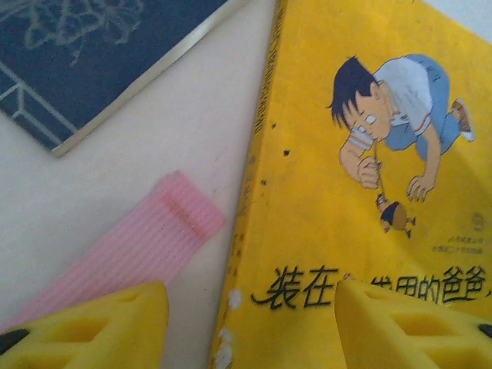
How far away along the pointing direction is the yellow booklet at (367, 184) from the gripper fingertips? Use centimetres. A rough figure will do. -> Around 5cm to go.
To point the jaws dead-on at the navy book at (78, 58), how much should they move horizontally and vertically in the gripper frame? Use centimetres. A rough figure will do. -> Move 5cm left and 7cm up.
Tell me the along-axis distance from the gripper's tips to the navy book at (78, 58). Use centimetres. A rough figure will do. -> Close to 3cm.
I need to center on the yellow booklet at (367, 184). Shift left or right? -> From what I can see, right.
